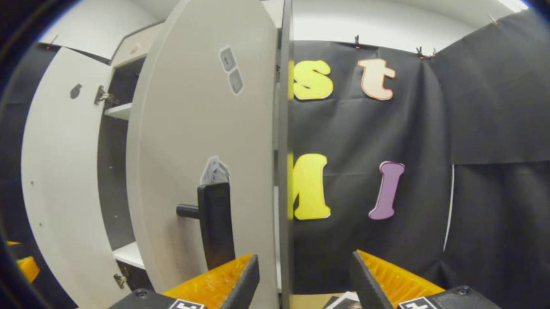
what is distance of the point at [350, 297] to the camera roughly 0.515 metres
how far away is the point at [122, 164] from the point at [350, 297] roughly 0.898 metres
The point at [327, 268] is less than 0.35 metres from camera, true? no
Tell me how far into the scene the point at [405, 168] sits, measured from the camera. roughly 0.793 metres
